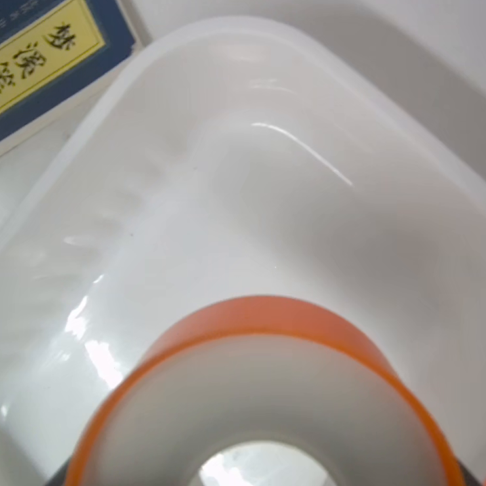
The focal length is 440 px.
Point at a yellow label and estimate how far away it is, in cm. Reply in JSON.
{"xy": [20, 69], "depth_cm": 21.9}
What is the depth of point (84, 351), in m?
0.214
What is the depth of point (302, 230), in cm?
19.8
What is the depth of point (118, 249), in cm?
21.2
